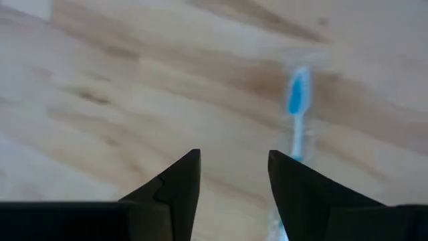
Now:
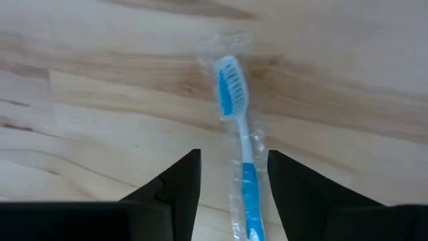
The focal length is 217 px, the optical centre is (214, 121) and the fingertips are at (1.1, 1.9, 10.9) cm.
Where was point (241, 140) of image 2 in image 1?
[294, 137]
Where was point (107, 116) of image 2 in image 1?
[179, 101]
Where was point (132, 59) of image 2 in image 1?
[216, 57]
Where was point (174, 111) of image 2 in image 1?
[241, 105]
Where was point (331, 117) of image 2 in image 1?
[374, 130]
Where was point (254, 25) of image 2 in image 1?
[326, 48]
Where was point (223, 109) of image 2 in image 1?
[290, 107]
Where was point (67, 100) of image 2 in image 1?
[147, 82]
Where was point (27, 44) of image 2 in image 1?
[128, 32]
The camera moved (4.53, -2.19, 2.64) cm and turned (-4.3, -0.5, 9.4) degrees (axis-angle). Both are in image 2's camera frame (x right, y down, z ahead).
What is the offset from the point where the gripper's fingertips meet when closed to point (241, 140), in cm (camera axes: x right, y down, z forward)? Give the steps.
In image 1: (294, 137)
Lens distortion: small
With the camera's turn undone = (294, 137) rotated by (4.3, 0.5, -9.4) degrees = (296, 107)
Disparity in x = 296 − 241 = 55 px
Pixels from centre = 296 − 214 = 82 px
Depth = (focal length × move right − pixels from centre × move ahead) ÷ disparity = (217 × 4.53 − 82 × 2.64) ÷ 55 = (983.01 − 216.48) ÷ 55 = 766.53 ÷ 55 = 13.9 cm
Right of the camera = (x − centre x) × depth ÷ focal length = (241 − 214) × 13.9 ÷ 217 = 1.7 cm
Down from the camera = (y − centre y) × depth ÷ focal length = (140 − 121) × 13.9 ÷ 217 = 1.2 cm
From the fingertips = (right, down, depth) − fingertips = (1.7, 1.2, 13.9) − (1.1, 1.9, 10.9) = (0.6, -0.7, 3.0) cm
Would closing now pinch that exact spot? no
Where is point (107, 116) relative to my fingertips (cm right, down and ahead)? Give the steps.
In image 1: (179, 101)
Lens distortion: small
With the camera's turn undone = (179, 101) rotated by (4.3, 0.5, -9.4) degrees = (176, 90)
Disparity in x = 176 − 107 = 69 px
Pixels from centre = 176 − 214 = -38 px
Depth = (focal length × move right − pixels from centre × move ahead) ÷ disparity = (217 × 4.53 − (-38) × 2.64) ÷ 69 = (983.01 − (-100.32)) ÷ 69 = 1083.33 ÷ 69 = 15.7 cm
Right of the camera = (x − centre x) × depth ÷ focal length = (107 − 214) × 15.7 ÷ 217 = -7.7 cm
Down from the camera = (y − centre y) × depth ÷ focal length = (116 − 121) × 15.7 ÷ 217 = -0.4 cm
From the fingertips = (right, down, depth) − fingertips = (-7.7, -0.4, 15.7) − (1.1, 1.9, 10.9) = (-8.8, -2.3, 4.8) cm
Would closing now pinch that exact spot? no
